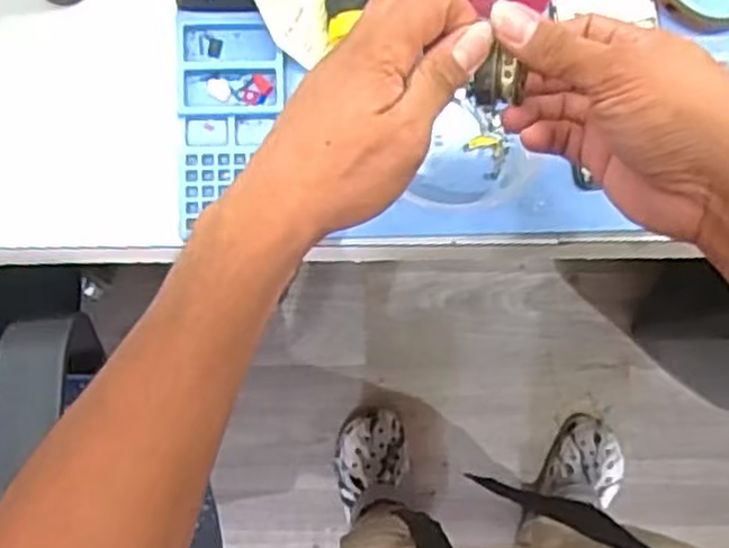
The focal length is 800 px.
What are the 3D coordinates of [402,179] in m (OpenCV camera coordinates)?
(0.017, -0.044, 0.372)

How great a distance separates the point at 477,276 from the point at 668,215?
95.5cm

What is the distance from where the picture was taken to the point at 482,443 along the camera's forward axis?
1.294m

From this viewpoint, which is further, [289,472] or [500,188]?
[289,472]

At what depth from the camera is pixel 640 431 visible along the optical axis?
130.5 centimetres

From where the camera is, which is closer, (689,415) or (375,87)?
(375,87)

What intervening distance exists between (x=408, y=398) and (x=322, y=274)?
249 mm

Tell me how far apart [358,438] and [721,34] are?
2.766 ft

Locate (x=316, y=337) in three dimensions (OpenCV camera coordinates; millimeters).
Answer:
(-78, 103, 1300)

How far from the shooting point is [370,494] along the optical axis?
121.3 centimetres

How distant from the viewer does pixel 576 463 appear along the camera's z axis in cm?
124.0

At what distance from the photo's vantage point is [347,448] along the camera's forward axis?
123.6 centimetres

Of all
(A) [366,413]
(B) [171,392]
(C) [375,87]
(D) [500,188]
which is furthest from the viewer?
(A) [366,413]

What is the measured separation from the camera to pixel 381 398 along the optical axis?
1.298 meters

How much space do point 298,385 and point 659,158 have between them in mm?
999

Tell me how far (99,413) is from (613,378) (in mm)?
1109

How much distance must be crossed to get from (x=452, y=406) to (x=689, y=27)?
2.817 ft

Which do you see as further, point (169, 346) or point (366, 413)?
point (366, 413)

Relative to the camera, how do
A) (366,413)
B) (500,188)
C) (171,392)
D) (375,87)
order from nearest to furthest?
1. (171,392)
2. (375,87)
3. (500,188)
4. (366,413)

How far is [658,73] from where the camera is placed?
341mm

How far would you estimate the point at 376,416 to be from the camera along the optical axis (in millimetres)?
1243

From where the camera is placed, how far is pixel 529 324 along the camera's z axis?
1.306m

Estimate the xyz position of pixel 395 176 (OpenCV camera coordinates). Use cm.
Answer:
(1.4, -4.5, 36.9)
